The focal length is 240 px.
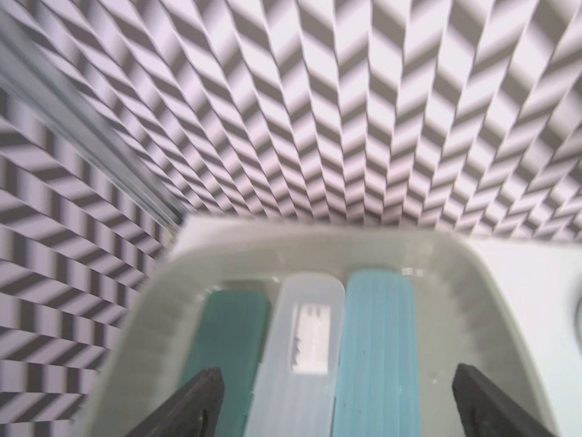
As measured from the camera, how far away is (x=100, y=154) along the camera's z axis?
0.310 meters

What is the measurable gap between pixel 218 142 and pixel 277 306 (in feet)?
0.634

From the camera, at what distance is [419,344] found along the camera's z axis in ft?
0.810

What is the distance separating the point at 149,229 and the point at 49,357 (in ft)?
0.556

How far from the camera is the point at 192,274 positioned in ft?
1.081

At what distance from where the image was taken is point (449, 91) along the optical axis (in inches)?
7.45

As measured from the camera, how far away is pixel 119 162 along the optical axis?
0.328 m

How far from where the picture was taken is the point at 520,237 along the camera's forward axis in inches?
11.21

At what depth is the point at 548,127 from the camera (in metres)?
0.189

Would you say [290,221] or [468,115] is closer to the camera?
[468,115]

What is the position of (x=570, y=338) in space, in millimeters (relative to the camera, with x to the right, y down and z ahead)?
(294, 118, 226)

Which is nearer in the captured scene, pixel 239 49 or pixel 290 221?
pixel 239 49

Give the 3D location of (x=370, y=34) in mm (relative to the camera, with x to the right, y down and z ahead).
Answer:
(58, -123, 173)

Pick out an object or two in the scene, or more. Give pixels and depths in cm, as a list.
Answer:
- grey-green storage box (458, 302): 25.0 cm

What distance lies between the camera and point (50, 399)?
29.3 cm

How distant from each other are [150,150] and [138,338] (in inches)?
8.15

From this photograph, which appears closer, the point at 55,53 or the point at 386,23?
the point at 386,23

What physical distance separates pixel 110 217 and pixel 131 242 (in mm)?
43
